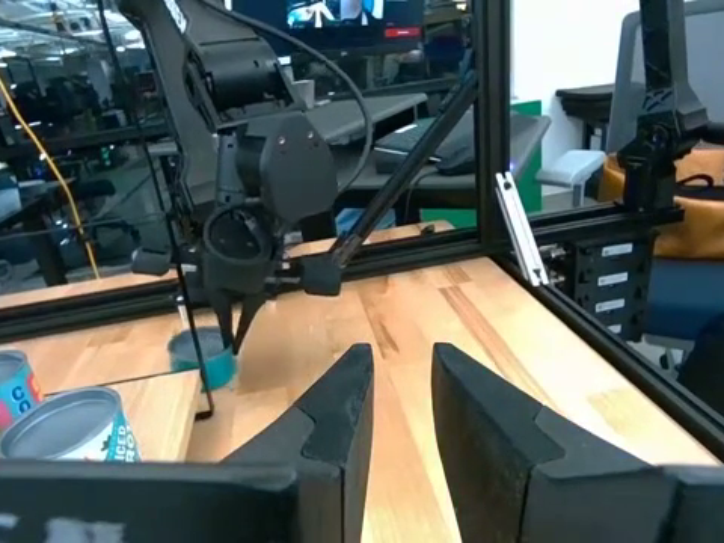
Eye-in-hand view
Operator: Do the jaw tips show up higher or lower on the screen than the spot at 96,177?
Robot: The jaw tips are lower in the image.
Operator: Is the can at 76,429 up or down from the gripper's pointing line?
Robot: To aim directly at the can at 76,429, the end effector must shift, in its own frame, down.
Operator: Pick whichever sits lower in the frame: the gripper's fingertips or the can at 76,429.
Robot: The can at 76,429 is lower in the frame.
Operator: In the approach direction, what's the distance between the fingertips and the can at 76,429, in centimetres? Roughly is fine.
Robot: 13 cm from the fingertips.
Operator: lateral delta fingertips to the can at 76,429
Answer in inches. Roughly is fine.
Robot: Roughly 7 in to the left for the can at 76,429.
